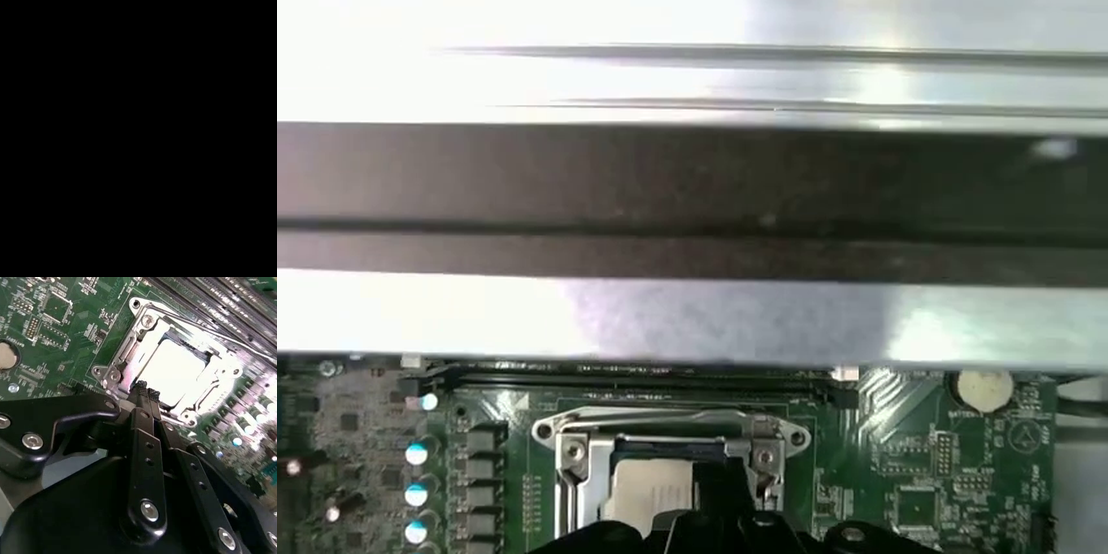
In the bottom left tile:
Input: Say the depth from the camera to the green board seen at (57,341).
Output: about 16 cm
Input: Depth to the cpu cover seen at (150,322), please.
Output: about 16 cm
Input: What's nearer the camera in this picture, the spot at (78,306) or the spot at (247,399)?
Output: the spot at (78,306)
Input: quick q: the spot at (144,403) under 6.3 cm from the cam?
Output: no
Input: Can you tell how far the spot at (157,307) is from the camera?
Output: about 15 cm
